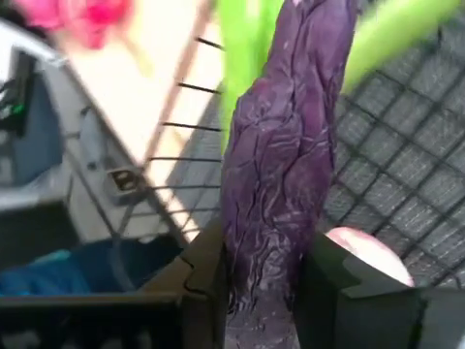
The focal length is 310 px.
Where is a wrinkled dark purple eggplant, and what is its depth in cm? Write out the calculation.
Location: (284, 166)
Edges: (224, 164), (331, 180)
Size in the image = sqrt((331 - 224)^2 + (180 - 164)^2) = 108 px
True size ≈ 2.6 cm
Distance from the camera = focal length * true size / size in the image = 310 * 2.6 / 108 = 7.5 cm
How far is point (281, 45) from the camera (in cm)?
7.0
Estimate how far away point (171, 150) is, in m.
0.40
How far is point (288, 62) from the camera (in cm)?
6.9
